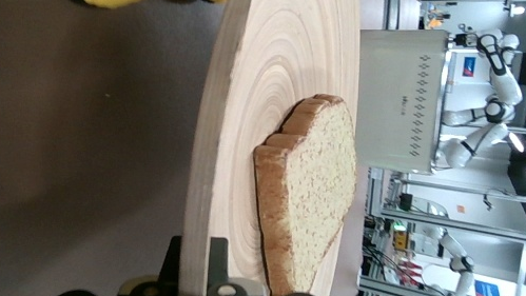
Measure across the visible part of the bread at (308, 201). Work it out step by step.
Actual size ≈ 10.2 cm
Opposite edges: (299, 104), (315, 274)
Size in pixels = √((315 - 299)² + (274 - 104)²) = 171 px
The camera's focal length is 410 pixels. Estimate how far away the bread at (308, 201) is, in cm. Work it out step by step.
Depth = focal length · actual size / size in pixels = 410 · 10.2 / 171 = 24.5 cm
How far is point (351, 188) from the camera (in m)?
0.306
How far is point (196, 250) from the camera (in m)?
0.111
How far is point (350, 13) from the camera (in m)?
0.290
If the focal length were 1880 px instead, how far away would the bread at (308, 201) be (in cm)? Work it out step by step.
Depth = focal length · actual size / size in pixels = 1880 · 10.2 / 171 = 112.1 cm
